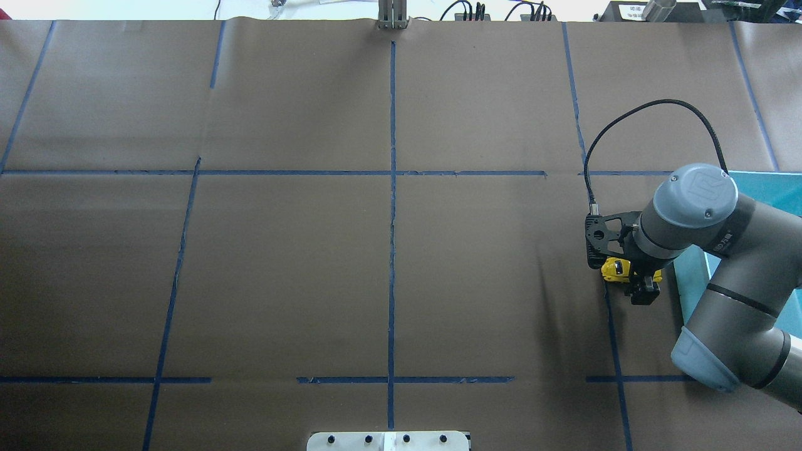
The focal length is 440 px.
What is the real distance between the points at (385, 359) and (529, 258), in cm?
32.9
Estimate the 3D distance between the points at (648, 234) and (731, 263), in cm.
10.0
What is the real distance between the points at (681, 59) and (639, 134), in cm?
24.5
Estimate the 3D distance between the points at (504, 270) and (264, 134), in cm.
56.9
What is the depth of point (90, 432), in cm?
72.0
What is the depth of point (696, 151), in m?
0.929
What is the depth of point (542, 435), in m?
0.730
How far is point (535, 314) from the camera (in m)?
0.797
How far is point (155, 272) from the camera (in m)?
0.822
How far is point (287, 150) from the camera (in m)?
0.919
